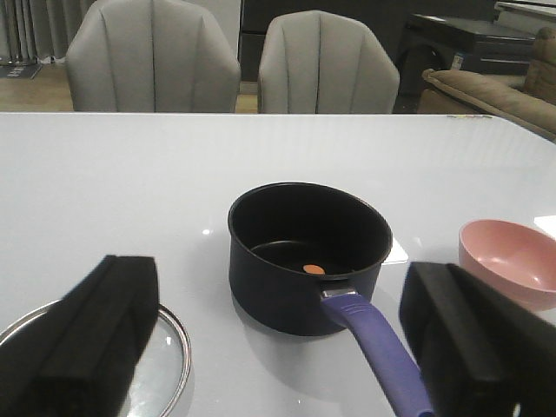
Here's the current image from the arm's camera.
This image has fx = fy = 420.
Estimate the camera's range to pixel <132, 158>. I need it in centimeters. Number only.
71.4
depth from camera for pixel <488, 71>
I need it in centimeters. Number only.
199.8
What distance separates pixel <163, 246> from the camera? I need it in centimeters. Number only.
51.9
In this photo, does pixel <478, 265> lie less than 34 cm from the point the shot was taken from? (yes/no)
no
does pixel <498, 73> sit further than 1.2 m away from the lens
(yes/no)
yes
